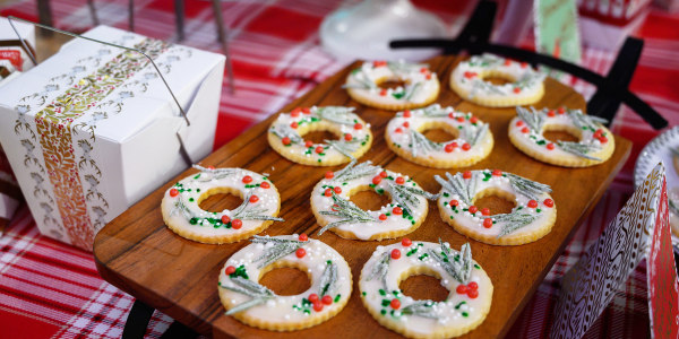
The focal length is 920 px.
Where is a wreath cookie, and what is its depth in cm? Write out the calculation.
Position in the image: (278, 305)
Opposite edges: (218, 287), (351, 279)
Apparent span = √((351 - 218)² + (287 - 279)²) = 133 px
Actual span ≈ 7.4 cm
Distance = focal length · actual span / apparent span = 920 · 7.4 / 133 = 51.2 cm
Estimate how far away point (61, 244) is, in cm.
66.1
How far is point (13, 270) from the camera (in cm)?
64.4
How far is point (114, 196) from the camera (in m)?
0.58
